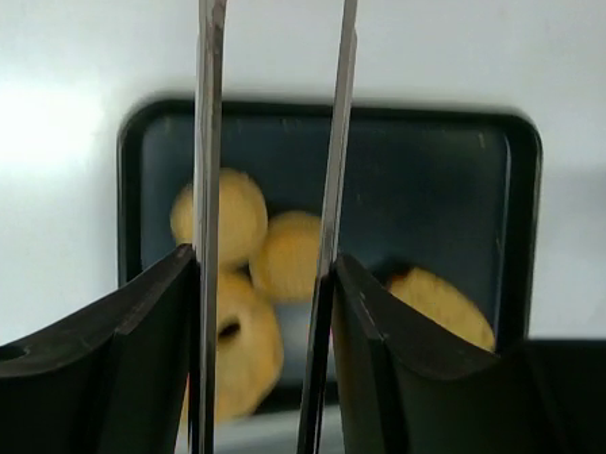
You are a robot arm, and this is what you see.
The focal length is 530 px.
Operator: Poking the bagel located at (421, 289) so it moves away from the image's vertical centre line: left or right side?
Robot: Left.
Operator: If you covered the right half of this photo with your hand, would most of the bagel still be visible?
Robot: No.
